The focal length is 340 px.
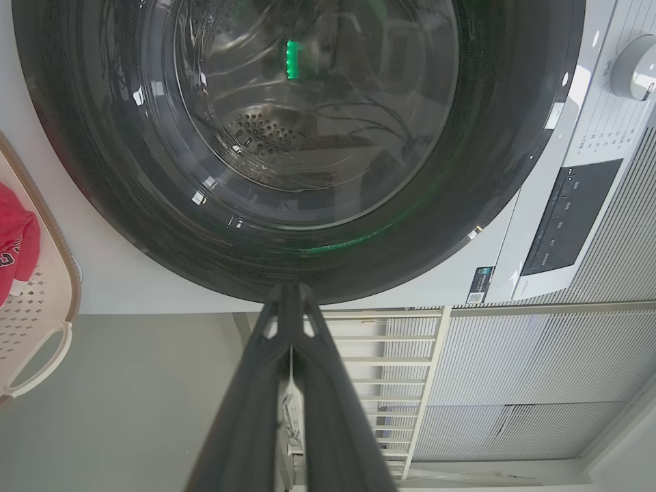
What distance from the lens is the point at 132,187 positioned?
1.044 ft

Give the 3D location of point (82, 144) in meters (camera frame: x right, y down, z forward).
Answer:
(-0.235, -0.098, 0.290)

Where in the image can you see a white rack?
(385, 383)

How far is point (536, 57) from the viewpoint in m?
0.270

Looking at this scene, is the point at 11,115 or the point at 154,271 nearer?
the point at 11,115

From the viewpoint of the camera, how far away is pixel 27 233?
0.323 m

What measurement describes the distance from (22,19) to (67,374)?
595mm

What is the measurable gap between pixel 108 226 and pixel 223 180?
0.161 meters

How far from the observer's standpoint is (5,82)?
28.7cm

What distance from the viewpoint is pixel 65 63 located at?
25.4 centimetres

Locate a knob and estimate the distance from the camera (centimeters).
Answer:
(644, 65), 30.1 centimeters

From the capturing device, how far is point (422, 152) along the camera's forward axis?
0.348 metres

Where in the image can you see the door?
(303,137)

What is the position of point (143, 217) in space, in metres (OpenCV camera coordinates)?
(-0.196, -0.030, 0.335)

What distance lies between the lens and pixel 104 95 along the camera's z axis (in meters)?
0.275

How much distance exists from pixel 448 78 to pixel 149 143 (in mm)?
297

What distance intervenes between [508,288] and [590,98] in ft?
0.791

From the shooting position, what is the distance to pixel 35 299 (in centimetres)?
38.7

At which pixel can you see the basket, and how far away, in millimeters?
[57, 286], 387 millimeters
